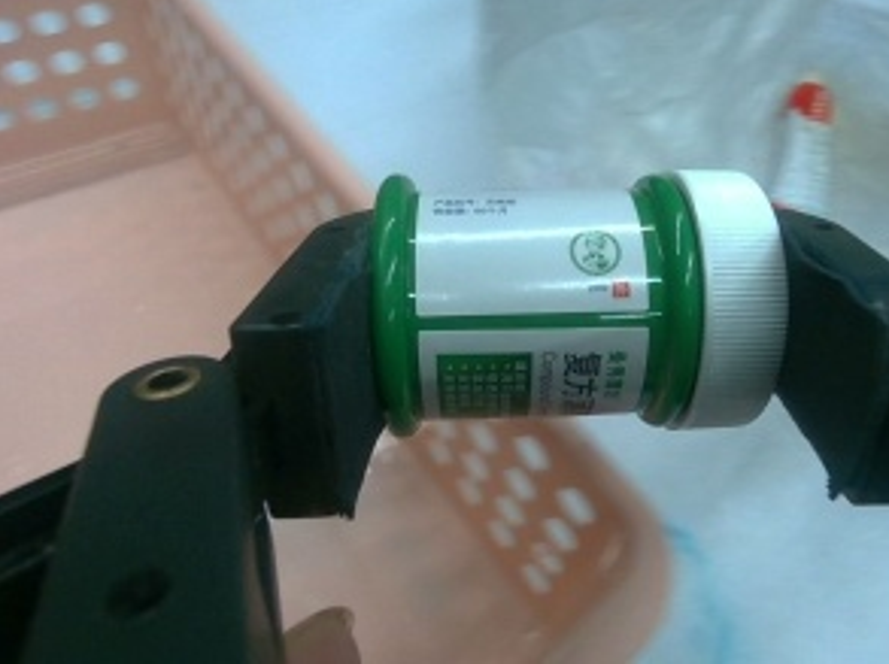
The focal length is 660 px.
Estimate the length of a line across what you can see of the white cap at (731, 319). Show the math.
True size ≈ 3.6 cm
Endpoints: (730, 426), (733, 175)
Size in the image = √((733 − 730)² + (426 − 175)²) = 251 px
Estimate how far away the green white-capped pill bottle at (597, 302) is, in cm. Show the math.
True size ≈ 5.2 cm
Endpoints: (374, 305), (783, 300)
Size in the image = √((783 − 374)² + (305 − 300)²) = 409 px
Depth = focal length × true size / size in the image = 660 × 5.2 / 409 = 8.4 cm
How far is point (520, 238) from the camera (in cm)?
8.5
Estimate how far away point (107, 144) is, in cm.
27.1
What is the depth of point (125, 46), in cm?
25.6
